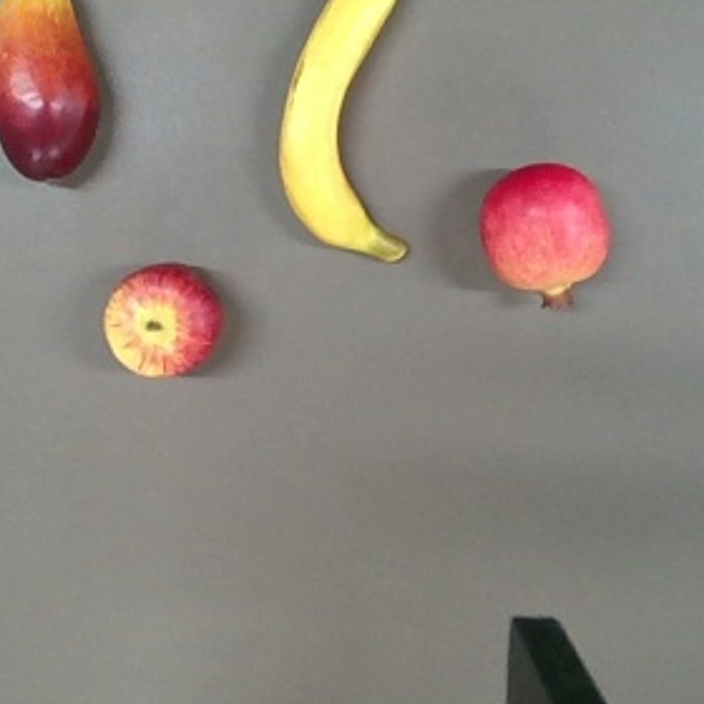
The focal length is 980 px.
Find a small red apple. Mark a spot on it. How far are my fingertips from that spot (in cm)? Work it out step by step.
Where the fingertips would meet: at (220, 668), depth ≈ 16.4 cm
Small red apple: at (164, 313), depth ≈ 58.1 cm
Ahead = object depth - fingertip depth = 58.1 - 16.4 = 41.7 cm
Right of the fingertips ≈ -6.0 cm
Down from the fingertips ≈ -5.4 cm
Straight-line distance = √(ahead² + right² + down²) = √(41.7² + (-6.0)² + (-5.4)²) = 42.5 cm
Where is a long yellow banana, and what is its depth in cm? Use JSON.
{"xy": [320, 194], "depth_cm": 59.9}
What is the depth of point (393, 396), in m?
0.645
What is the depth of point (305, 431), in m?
0.651
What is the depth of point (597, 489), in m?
0.646
